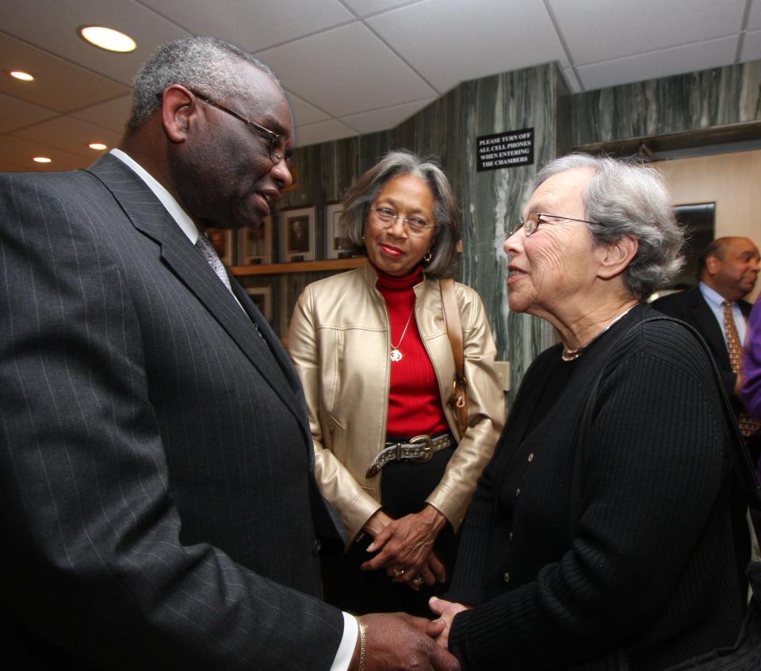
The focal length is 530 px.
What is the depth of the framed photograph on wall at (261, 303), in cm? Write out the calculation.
Endpoints: (268, 286), (268, 322)
Actual span: about 30.9 cm
Span in pixels = 322 - 286 = 36 px
Depth = focal length * actual span / span in pixels = 530 * 30.9 / 36 = 454.9 cm
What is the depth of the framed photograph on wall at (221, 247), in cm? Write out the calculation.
Endpoints: (226, 229), (226, 265)
Actual span: about 32.7 cm
Span in pixels = 265 - 229 = 36 px
Depth = focal length * actual span / span in pixels = 530 * 32.7 / 36 = 481.4 cm
